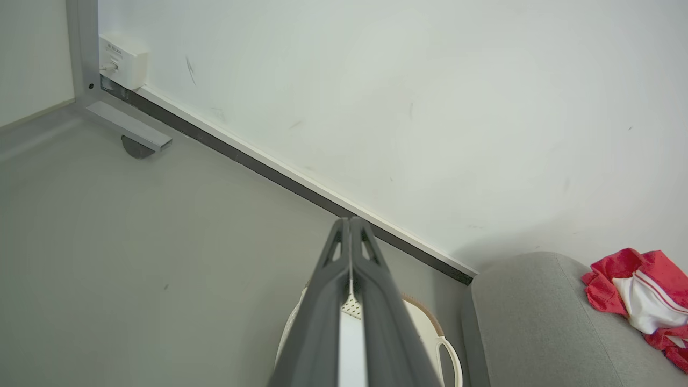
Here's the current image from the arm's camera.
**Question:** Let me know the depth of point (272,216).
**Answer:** It's 26.8 in away.

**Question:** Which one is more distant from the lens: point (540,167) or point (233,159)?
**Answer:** Point (233,159) is deeper.

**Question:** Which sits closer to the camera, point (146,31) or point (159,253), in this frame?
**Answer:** Point (159,253) is nearer the lens.

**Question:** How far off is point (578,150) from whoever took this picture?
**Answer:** Approximately 22.9 in.

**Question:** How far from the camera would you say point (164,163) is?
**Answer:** That's 24.2 in.

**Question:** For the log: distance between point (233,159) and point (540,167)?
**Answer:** 31.2 in

